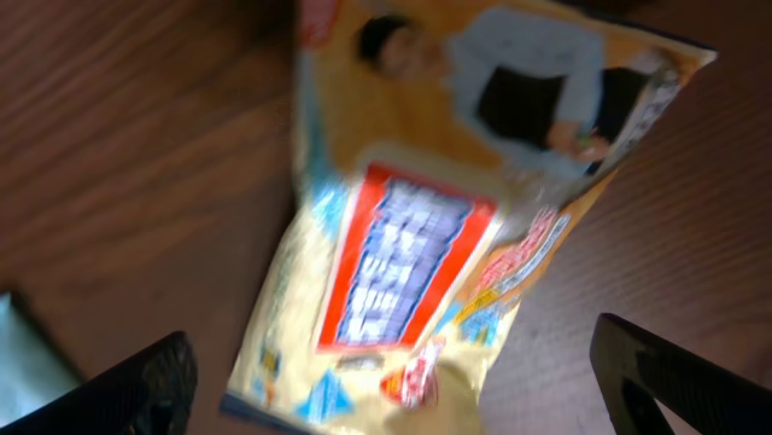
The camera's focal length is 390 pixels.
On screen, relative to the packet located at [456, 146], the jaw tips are lower.
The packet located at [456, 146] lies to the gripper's right.
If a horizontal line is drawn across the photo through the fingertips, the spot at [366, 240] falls above it.
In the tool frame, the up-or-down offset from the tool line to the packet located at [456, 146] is 0.042 m up.
